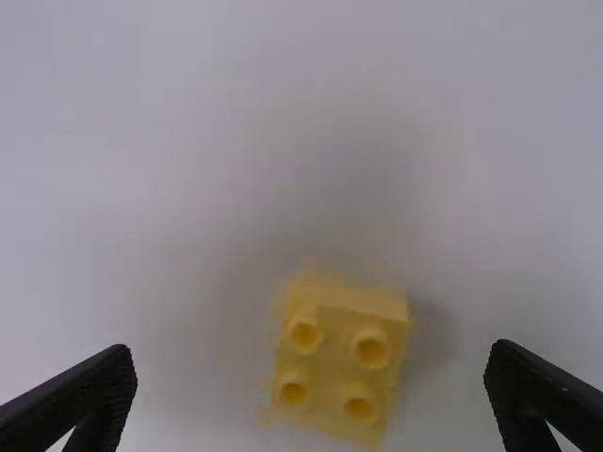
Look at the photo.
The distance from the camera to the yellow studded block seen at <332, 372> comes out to 9.5 cm.
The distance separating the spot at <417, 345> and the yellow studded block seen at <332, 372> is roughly 3.1 cm.
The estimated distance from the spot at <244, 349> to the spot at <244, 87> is 8.1 cm.
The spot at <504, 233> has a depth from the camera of 10.0 cm.
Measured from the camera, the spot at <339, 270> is 11.0 cm away.
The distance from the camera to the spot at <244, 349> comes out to 12.0 cm.
